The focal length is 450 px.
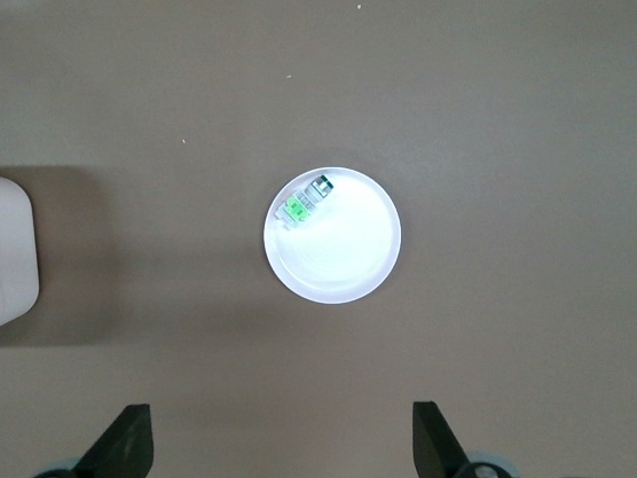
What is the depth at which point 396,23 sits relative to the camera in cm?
59.0

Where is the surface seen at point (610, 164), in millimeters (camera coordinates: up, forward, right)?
(101, 603, 394)

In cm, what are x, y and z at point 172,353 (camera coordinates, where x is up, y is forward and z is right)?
(-16.6, 63.3, -21.1)

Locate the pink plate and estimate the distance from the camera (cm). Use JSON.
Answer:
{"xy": [350, 253], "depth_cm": 61.4}

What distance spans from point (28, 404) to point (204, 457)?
0.28m

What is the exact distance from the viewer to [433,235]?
2.014 feet

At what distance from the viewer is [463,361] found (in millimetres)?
629

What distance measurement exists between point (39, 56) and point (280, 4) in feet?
1.10

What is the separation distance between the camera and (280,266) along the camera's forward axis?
610 millimetres

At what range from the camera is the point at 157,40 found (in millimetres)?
595

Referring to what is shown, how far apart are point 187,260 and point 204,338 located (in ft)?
0.38

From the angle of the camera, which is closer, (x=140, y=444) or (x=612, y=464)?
(x=140, y=444)

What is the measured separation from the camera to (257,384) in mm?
636

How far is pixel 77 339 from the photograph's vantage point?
63.3cm

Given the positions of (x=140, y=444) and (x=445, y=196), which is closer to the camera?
(x=140, y=444)

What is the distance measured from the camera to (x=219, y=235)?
2.026 feet

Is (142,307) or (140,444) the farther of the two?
(142,307)

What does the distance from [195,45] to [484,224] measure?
1.509 feet
